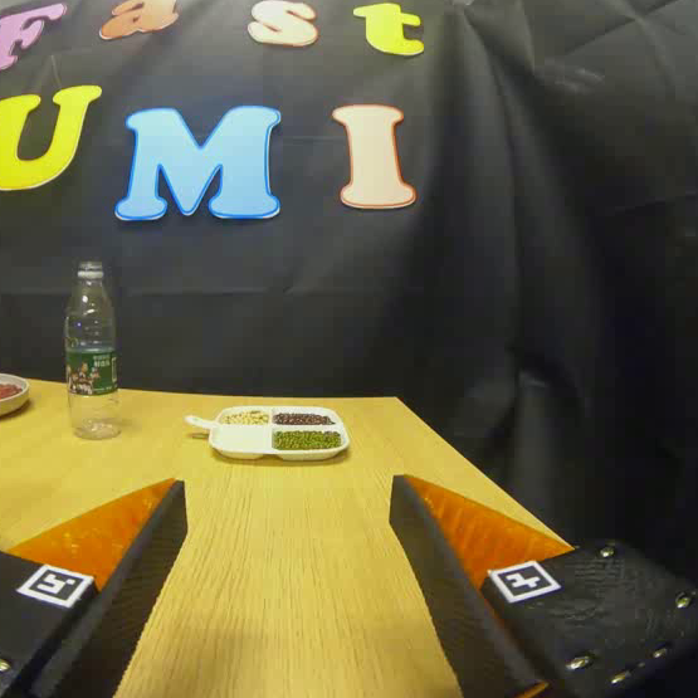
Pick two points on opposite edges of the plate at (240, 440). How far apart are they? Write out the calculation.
Actual size ≈ 15.3 cm
Edges: (209, 433), (347, 433)
Apparent size = 347 − 209 = 138 px
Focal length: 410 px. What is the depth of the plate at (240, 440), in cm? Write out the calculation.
Distance = focal length × actual size ÷ apparent size = 410 × 15.3 ÷ 138 = 45.5 cm
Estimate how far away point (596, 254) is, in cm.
64.3
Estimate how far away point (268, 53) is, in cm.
77.2
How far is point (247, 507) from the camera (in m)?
0.293
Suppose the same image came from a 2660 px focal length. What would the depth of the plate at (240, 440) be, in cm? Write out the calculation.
Distance = focal length × actual size ÷ apparent size = 2660 × 15.3 ÷ 138 = 294.9 cm
